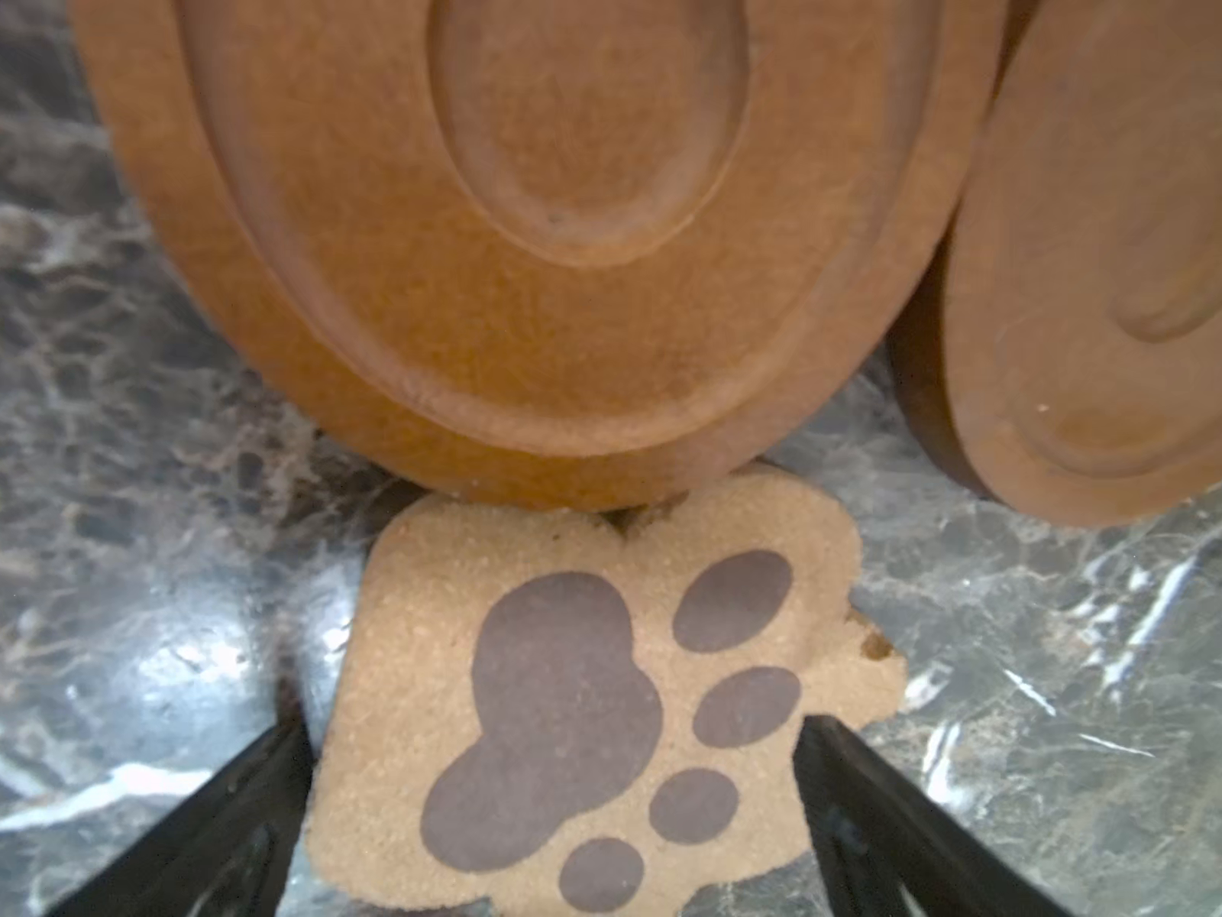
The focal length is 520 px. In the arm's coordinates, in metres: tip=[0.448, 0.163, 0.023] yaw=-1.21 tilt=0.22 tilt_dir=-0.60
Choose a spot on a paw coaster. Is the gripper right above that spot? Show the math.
Paw coaster: at (587, 673)
Where the gripper would land: (545, 735)
Gap right in the picture: about 0.009 m
Gap up in the picture: about 0.012 m
Picture right, in the arm's axes = (cos(yaw), sin(yaw)) = (cos(-1.21), sin(-1.21)) = (0.353, -0.936)
Picture up, in the arm's axes = (-sin(yaw), cos(yaw)) = (0.936, 0.353)
Move = gap right * picture right + gap up * picture up = 0.009 * (0.353, -0.936) + 0.012 * (0.936, 0.353) = (0.014, -0.004) m
Target = tip + move = (0.448, 0.163) + (0.014, -0.004) = (0.462, 0.159) m
Distance to move = sqrt(0.014^2 + (-0.004)^2) = 0.015 m
Lined up (within 0.02 m)? 0.015 < 0.02, so yes
